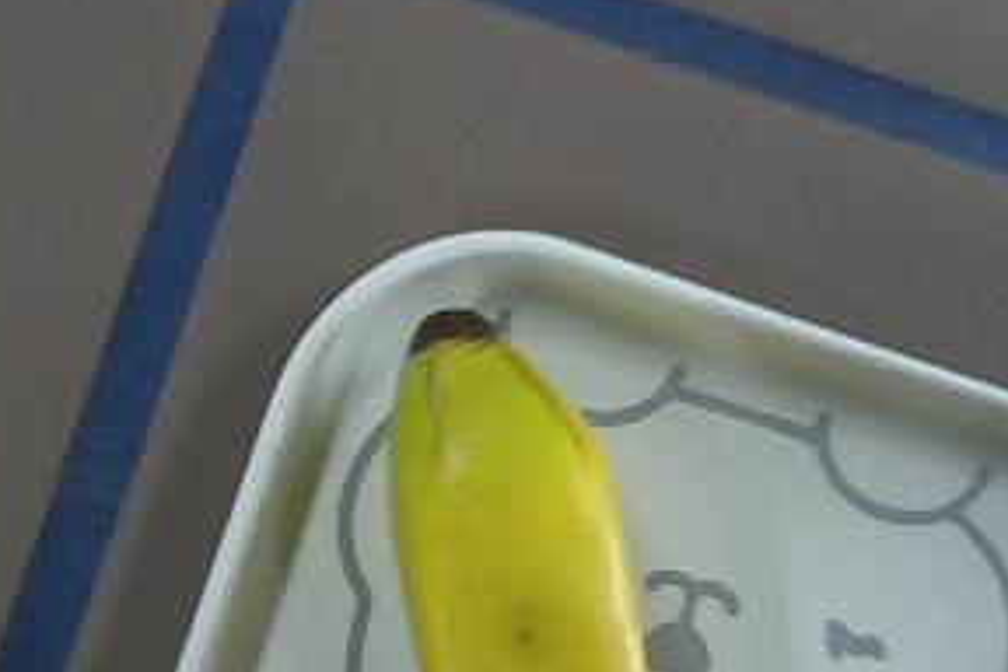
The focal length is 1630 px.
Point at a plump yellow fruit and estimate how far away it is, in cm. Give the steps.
Location: (502, 491)
Endpoints: (413, 646), (634, 607)
Apparent size = √((634 − 413)² + (646 − 607)²) = 224 px
True size ≈ 2.9 cm
Depth = focal length × true size / apparent size = 1630 × 2.9 / 224 = 21.1 cm
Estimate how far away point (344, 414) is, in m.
0.245
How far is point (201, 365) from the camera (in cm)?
24.4
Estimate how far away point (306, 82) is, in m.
0.254
